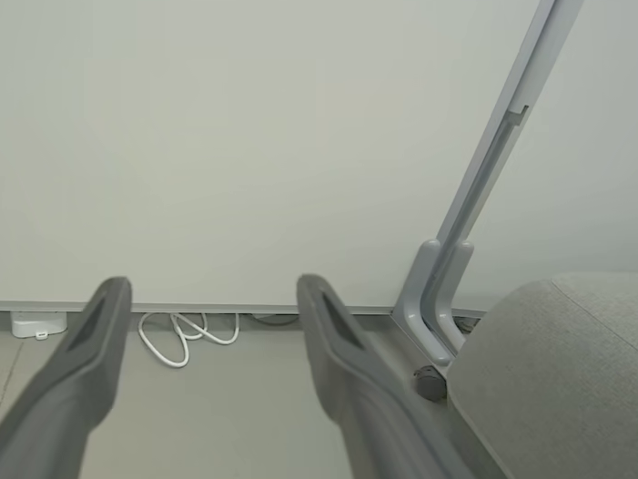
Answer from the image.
Point column 439, row 405 is at a depth of 853 mm.
Comparing point column 203, row 198 and point column 597, row 212, the more distant object is point column 597, row 212.
Looking through the camera, point column 497, row 55 is about 761 mm away.
